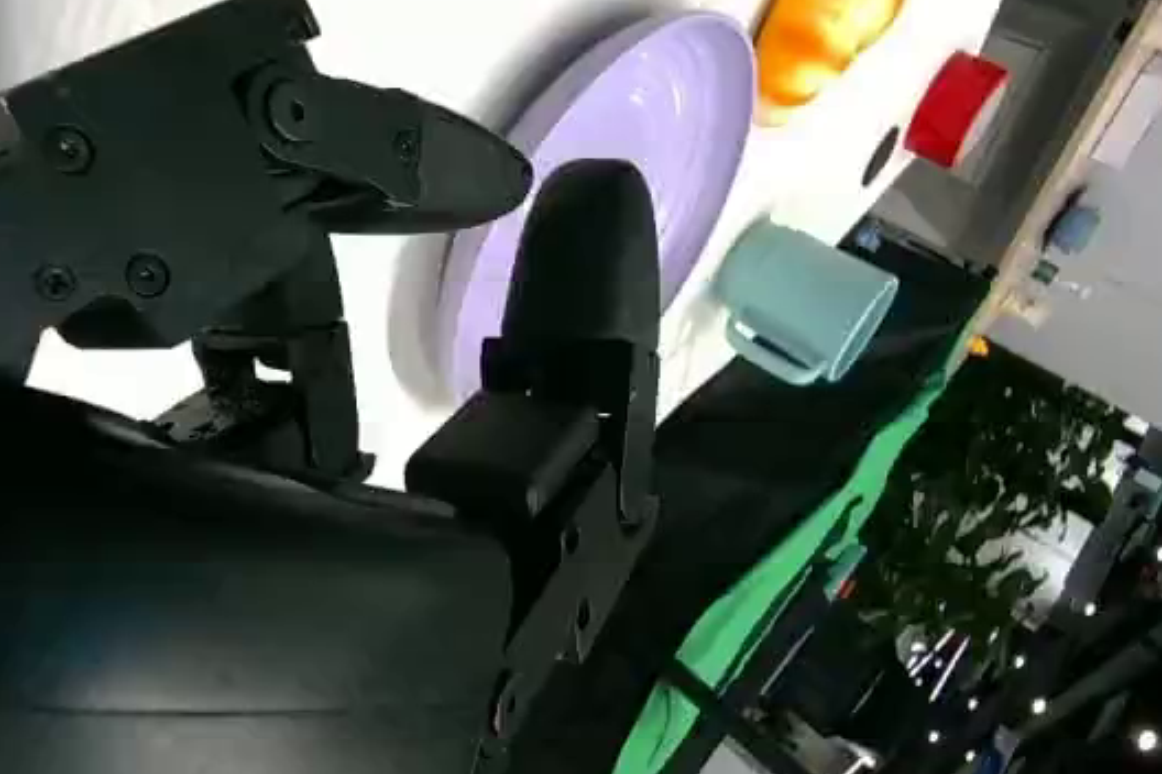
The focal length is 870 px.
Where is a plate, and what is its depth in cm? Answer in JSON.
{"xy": [659, 97], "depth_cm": 35.3}
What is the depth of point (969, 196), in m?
2.130
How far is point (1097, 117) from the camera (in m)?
1.749
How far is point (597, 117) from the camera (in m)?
0.323
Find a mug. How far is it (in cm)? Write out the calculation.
Position in the image: (804, 302)
Opposite edges: (719, 268), (867, 342)
Apparent size = √((867 − 719)² + (342 − 268)²) = 165 px
Physical size ≈ 10.9 cm
Distance = focal length × physical size ÷ apparent size = 870 × 10.9 ÷ 165 = 57.5 cm
